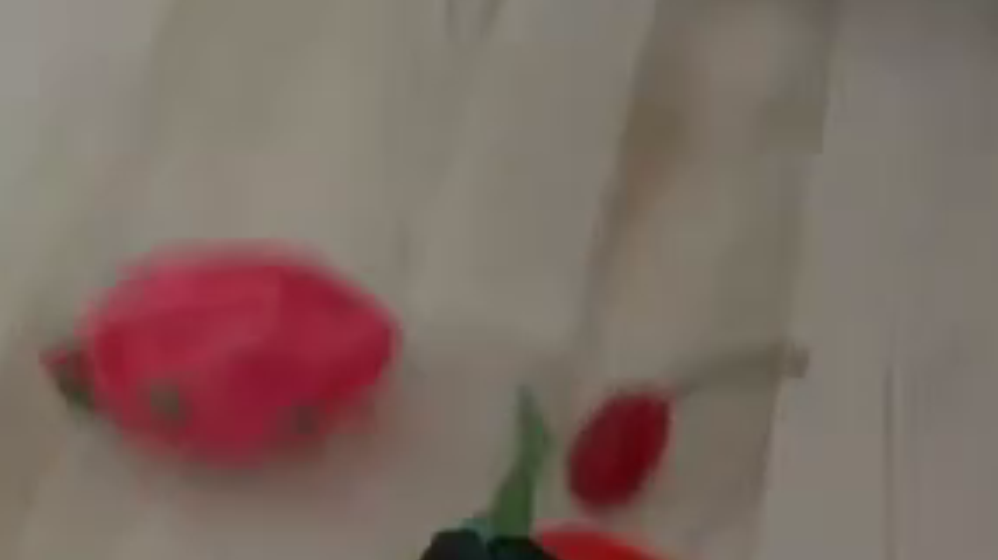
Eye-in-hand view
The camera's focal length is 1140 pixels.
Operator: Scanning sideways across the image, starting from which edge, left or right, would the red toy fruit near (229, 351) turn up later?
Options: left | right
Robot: right
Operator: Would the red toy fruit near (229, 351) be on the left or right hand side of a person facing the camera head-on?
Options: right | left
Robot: right
